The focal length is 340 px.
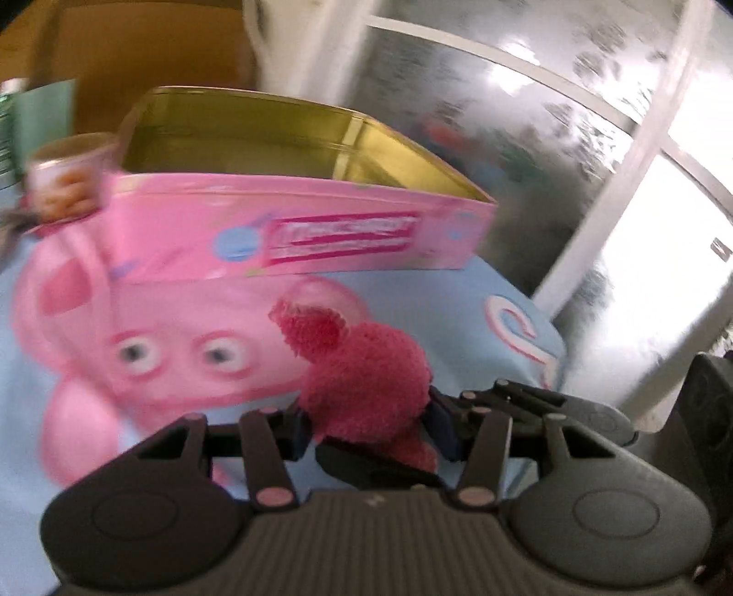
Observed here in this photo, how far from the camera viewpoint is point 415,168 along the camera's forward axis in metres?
0.379

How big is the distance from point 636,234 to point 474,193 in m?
0.243

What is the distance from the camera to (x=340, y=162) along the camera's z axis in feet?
1.583

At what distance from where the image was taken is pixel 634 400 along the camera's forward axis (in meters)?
0.399

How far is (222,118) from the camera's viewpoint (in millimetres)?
363

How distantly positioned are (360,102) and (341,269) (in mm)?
450

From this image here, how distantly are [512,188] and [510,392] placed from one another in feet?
1.216

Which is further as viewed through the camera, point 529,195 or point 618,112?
point 529,195

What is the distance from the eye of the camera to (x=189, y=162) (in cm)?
30.8

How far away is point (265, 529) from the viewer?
49 millimetres

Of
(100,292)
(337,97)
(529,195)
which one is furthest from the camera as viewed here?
(337,97)

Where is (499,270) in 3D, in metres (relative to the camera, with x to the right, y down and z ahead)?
(0.192, -0.066, 0.501)

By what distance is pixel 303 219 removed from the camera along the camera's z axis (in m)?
0.194

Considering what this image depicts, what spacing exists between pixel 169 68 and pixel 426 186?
1.310 feet

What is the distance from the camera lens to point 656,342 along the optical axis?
1.170ft

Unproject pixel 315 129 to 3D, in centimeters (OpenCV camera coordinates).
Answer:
(-8.7, -26.7, 44.3)

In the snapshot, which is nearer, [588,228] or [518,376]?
[518,376]

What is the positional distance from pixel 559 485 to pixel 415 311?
7.50 inches

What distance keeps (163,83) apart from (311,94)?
291 millimetres

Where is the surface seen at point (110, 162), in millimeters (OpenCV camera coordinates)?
(-141, -80, 127)

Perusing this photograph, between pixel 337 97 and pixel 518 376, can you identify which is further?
pixel 337 97

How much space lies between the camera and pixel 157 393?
127 mm

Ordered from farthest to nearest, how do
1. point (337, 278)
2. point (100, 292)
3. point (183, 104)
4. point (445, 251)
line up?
1. point (183, 104)
2. point (445, 251)
3. point (337, 278)
4. point (100, 292)
